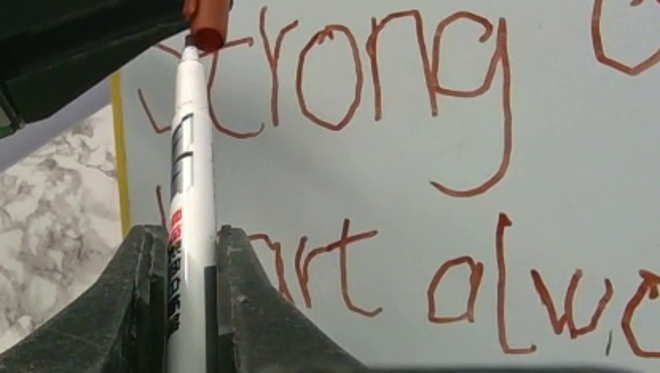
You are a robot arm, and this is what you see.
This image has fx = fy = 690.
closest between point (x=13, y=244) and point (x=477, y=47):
point (x=477, y=47)
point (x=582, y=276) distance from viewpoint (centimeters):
30
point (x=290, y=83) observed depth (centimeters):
34
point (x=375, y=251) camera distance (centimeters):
33
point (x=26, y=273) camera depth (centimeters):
53
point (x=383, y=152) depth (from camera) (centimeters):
32
